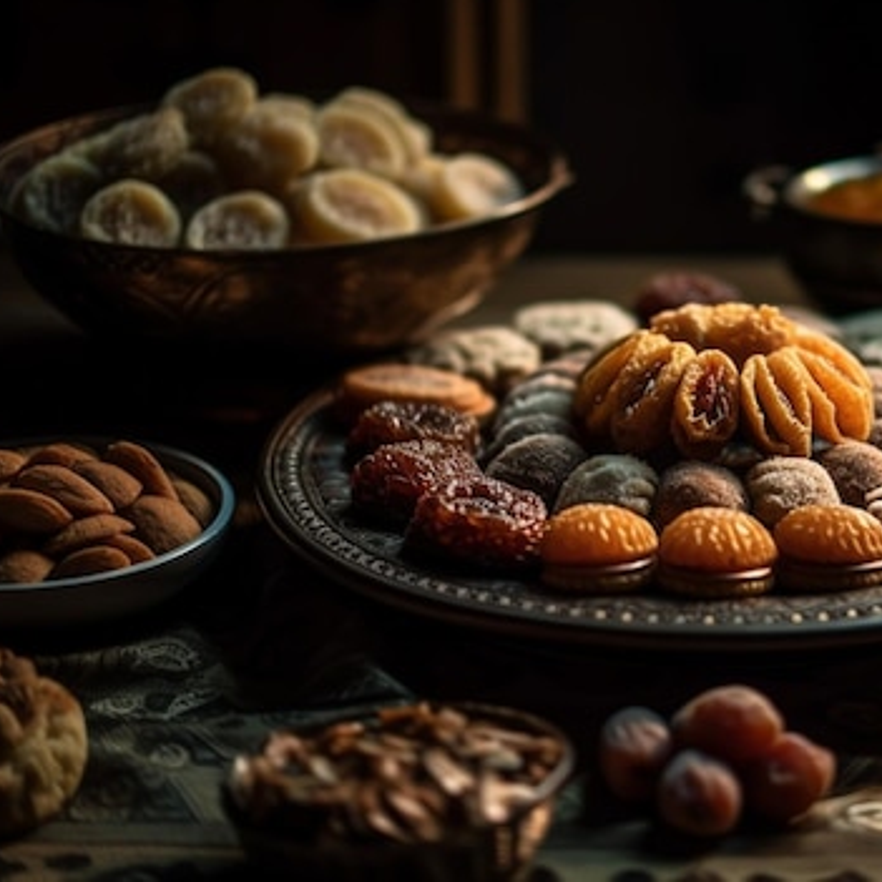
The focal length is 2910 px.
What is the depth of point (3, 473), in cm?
111.6
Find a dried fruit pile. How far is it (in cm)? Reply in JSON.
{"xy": [714, 762], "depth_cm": 96.7}
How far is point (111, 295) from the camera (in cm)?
124.1
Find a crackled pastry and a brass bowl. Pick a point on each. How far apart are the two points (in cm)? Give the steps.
Crackled pastry: at (699, 380), depth ~ 114.1 cm
Brass bowl: at (277, 277), depth ~ 123.1 cm
Difference across the image ~ 18.5 cm
Depth difference = 123.1 - 114.1 = 9.0 cm
Total distance = sqrt(difference across the image**2 + depth difference**2) = sqrt(18.5**2 + 9.0**2) = 20.6 cm
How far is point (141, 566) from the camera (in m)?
1.068
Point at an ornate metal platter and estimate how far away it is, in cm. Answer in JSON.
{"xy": [709, 626], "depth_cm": 101.5}
